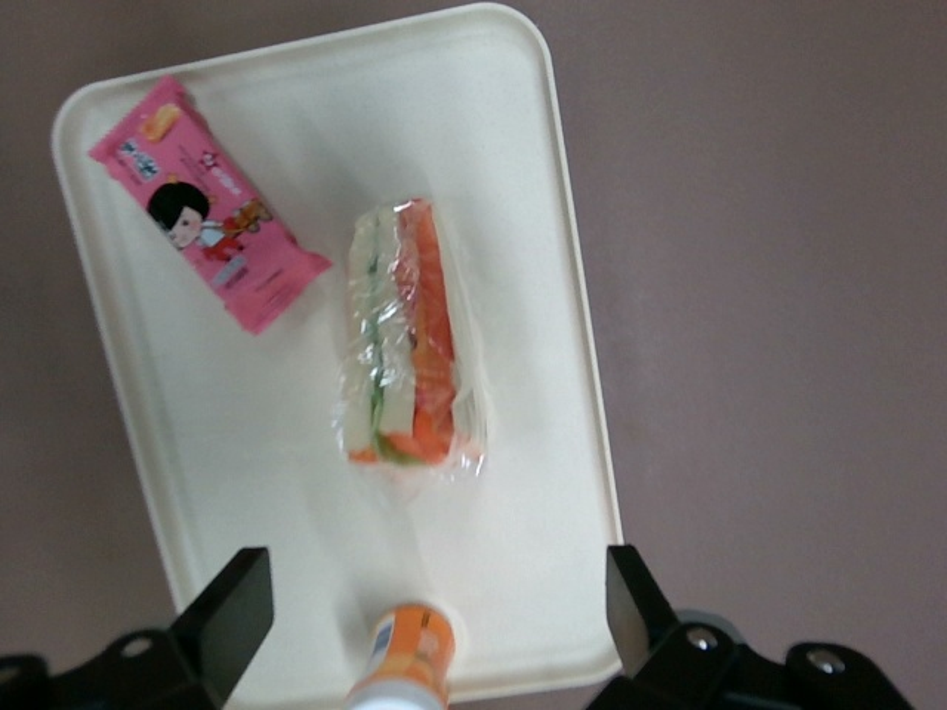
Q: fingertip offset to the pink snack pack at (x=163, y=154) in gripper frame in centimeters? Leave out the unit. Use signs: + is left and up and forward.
14.4, 13.5, 13.7
